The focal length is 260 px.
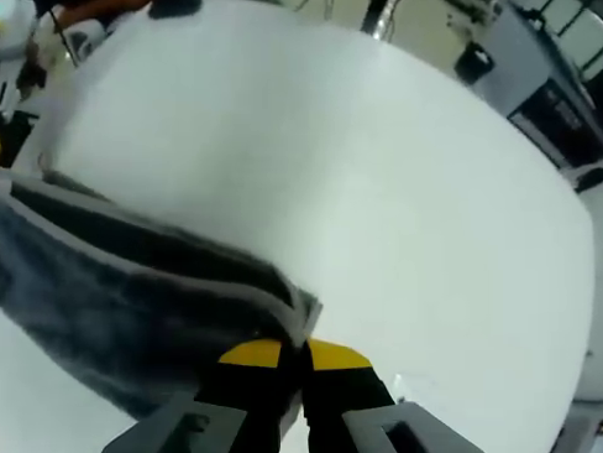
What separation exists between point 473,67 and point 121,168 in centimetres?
218.9

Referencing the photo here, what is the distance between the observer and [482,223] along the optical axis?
27.8 centimetres

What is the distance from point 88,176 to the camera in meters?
0.210

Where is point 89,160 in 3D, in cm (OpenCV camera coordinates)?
(-23.3, -7.2, 21.4)

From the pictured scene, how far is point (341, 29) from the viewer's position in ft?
1.078

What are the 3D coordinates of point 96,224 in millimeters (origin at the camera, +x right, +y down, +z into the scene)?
(-192, 0, 193)

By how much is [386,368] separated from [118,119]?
39.2cm

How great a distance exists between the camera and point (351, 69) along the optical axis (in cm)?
30.2

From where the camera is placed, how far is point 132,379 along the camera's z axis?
6.44 inches

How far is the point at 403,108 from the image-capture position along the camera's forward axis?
11.78 inches

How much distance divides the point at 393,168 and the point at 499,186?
7.66 inches

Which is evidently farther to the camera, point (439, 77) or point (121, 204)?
point (439, 77)

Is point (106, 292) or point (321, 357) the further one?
point (106, 292)

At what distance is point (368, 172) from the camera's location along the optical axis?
263 millimetres

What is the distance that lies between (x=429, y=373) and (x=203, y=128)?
1.146 feet

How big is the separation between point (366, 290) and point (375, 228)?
2.36 inches

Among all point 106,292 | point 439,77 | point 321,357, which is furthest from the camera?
point 439,77

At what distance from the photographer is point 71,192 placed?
0.197 metres

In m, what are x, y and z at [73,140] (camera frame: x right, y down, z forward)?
(-0.274, -0.102, 0.215)

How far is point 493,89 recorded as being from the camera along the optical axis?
139.7 cm

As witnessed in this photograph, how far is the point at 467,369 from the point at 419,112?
0.330m

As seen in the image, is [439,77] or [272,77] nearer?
[272,77]

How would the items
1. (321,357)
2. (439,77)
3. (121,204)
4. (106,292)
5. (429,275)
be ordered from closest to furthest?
(321,357) → (106,292) → (121,204) → (429,275) → (439,77)
